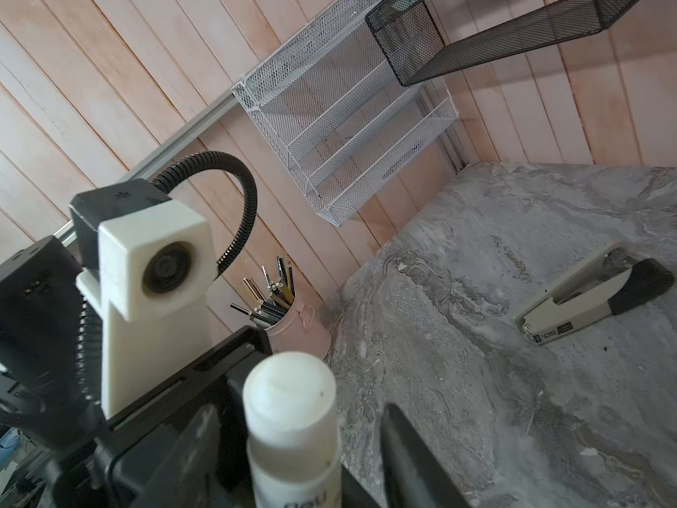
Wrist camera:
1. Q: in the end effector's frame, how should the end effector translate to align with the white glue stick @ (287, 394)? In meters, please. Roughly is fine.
0.00 m to the left, then 0.02 m up
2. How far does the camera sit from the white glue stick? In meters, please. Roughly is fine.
0.08 m
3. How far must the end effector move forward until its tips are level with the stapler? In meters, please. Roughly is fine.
0.25 m
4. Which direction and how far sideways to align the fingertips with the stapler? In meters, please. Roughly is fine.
0.35 m to the right
